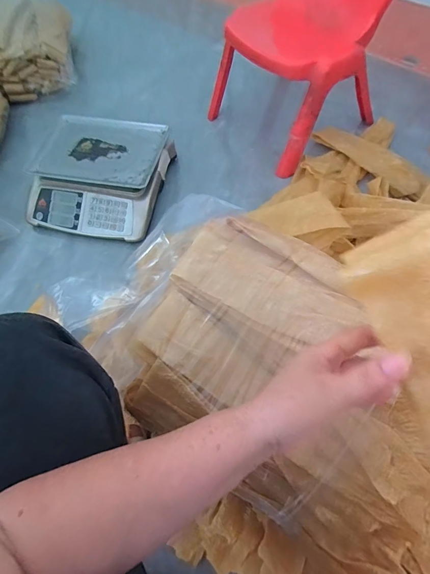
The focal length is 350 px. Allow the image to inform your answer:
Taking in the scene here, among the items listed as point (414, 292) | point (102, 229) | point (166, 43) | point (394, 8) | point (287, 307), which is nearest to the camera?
point (414, 292)

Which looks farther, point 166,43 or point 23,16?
point 166,43

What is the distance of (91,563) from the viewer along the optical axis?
9.54 inches

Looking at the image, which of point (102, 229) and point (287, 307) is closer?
point (287, 307)

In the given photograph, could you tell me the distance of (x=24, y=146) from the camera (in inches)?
41.90

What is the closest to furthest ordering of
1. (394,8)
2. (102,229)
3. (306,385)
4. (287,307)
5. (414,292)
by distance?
(414,292) → (306,385) → (287,307) → (102,229) → (394,8)

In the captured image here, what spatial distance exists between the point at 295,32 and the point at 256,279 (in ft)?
2.982

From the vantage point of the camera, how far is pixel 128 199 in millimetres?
897

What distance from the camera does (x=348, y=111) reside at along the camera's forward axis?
1.130 meters

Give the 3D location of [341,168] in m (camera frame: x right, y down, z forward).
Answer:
(0.350, -0.328, 0.976)

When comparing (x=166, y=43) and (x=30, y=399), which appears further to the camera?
(x=166, y=43)

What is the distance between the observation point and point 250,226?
53.8cm

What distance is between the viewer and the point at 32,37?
1.129 m

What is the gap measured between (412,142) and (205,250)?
91.6cm

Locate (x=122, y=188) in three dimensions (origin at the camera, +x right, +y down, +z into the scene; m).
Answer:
(-0.234, -0.248, 0.885)

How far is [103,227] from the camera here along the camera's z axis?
2.982 feet

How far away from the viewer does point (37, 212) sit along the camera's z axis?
3.086ft

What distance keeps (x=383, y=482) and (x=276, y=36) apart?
1112 mm

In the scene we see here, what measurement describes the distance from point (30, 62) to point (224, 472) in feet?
4.568

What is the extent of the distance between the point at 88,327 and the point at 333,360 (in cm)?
41.1

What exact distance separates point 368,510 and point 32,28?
1.514 m

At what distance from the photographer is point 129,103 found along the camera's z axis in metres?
1.165

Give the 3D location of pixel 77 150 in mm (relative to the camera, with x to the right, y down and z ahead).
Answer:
(-377, -376, 965)
